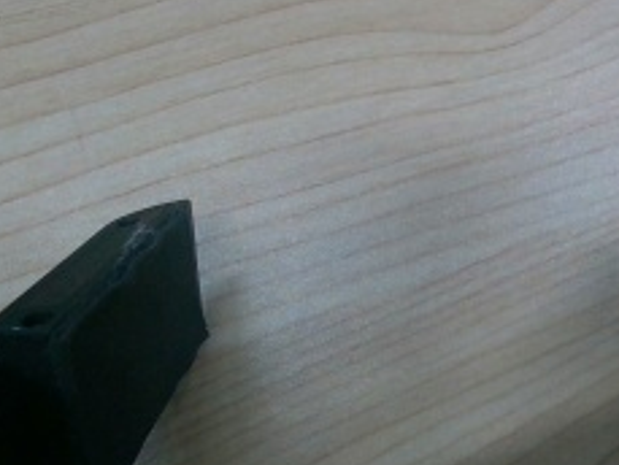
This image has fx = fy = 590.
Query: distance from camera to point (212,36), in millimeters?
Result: 134
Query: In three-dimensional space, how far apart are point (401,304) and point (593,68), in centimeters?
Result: 6.8
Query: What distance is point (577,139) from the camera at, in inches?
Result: 4.4
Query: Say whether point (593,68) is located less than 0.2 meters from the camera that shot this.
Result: yes
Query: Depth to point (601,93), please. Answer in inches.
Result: 4.6
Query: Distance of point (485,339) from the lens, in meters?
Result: 0.098
